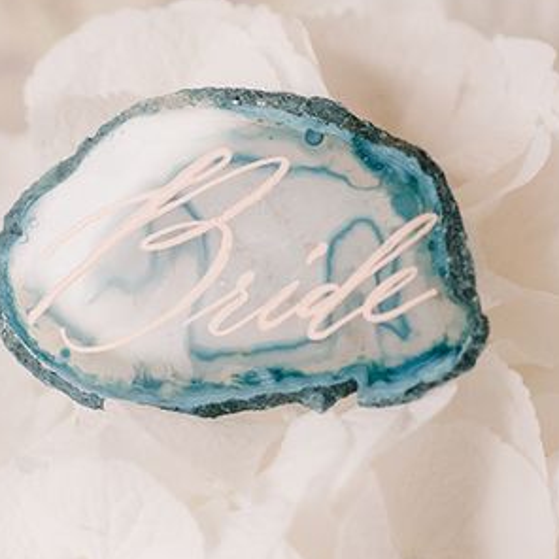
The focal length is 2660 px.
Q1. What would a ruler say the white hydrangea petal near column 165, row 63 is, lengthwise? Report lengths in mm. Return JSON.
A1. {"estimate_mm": 41}

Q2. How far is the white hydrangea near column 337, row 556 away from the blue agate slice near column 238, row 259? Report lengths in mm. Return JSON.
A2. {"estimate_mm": 41}

